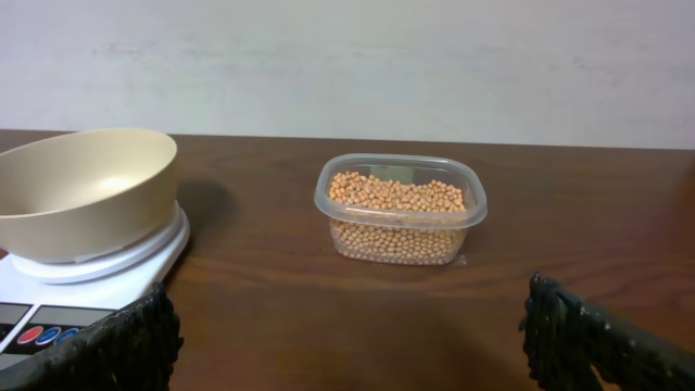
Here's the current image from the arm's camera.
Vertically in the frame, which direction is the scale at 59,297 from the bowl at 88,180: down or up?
Down.

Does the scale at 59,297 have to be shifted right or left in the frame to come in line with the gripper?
Right.

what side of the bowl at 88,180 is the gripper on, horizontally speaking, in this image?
Right.

